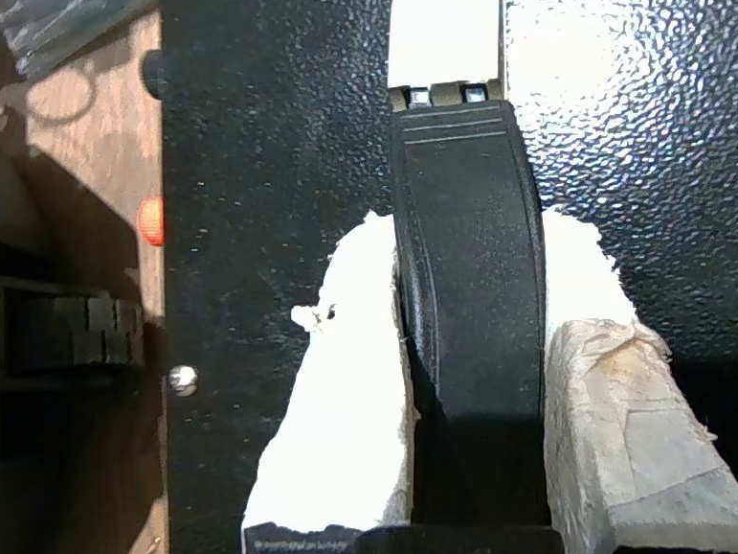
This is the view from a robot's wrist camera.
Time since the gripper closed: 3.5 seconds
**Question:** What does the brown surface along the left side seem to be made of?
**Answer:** Wood

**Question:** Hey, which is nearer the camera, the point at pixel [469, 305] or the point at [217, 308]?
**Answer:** point at pixel [469, 305]

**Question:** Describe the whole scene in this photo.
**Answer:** Two gripper fingers with rough, whitish coverings hold a long black object that has a pale metallic part at its far end. Beneath them is a dark, textured, shiny surface with bright glare at the upper right. On the left is a brown wood-like surface with shadows, some clear plastic and a small orange-red item.

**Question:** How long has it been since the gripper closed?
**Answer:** 3.5 seconds

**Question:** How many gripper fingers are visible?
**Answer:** Two

